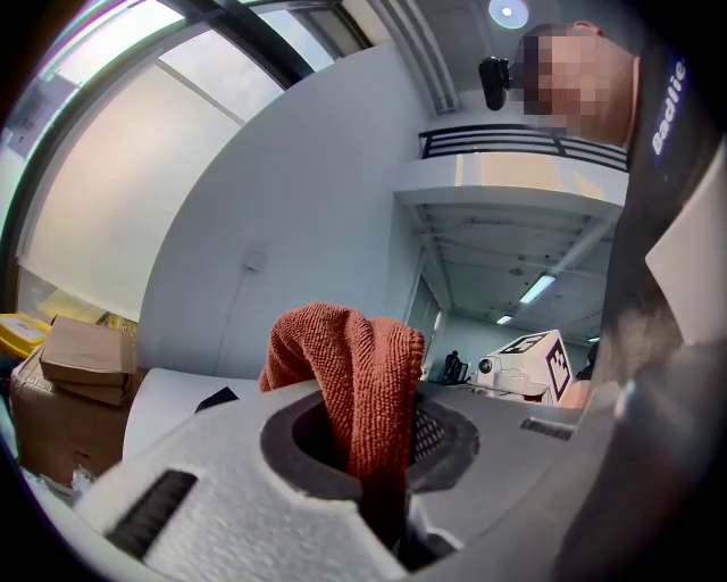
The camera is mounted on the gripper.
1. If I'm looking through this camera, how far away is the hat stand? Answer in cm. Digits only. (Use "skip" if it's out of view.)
skip
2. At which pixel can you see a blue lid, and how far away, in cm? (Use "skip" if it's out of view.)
skip
3. What's the distance to the cloth from the camera position? Answer in cm. Digits only. (Use "skip" if it's out of view.)
7.9
